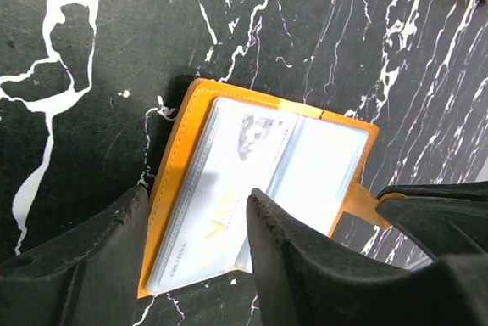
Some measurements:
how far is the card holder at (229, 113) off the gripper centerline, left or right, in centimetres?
Right by 1.4cm
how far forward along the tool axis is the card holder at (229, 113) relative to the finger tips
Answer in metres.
0.023m
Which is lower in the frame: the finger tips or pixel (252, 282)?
Pixel (252, 282)
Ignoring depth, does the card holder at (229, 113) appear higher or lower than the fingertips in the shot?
Higher
